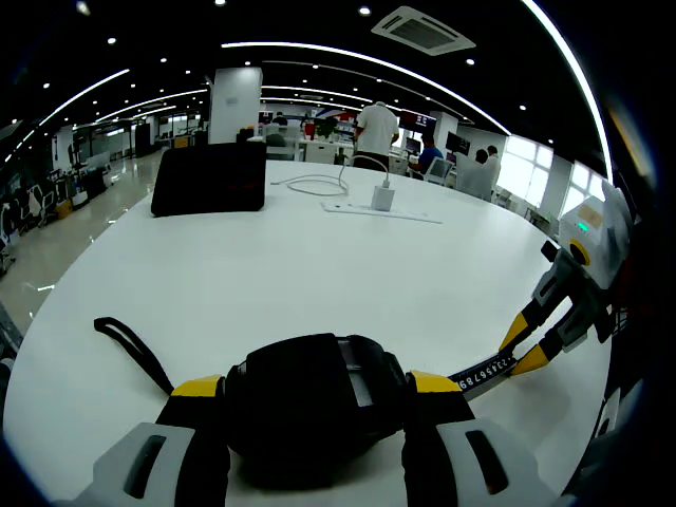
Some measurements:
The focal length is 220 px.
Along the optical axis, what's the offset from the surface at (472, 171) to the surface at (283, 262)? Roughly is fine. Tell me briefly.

I'd say -981 millimeters.

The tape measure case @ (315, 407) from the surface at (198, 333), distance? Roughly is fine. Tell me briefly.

roughly 151 millimeters

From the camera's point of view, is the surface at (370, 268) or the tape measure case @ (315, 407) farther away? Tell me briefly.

The surface at (370, 268).

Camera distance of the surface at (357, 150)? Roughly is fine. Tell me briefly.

Maybe 2829 millimeters.

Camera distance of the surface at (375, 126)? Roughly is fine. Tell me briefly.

About 2547 millimeters from the camera.

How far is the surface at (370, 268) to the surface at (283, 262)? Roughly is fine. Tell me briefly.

roughly 107 millimeters

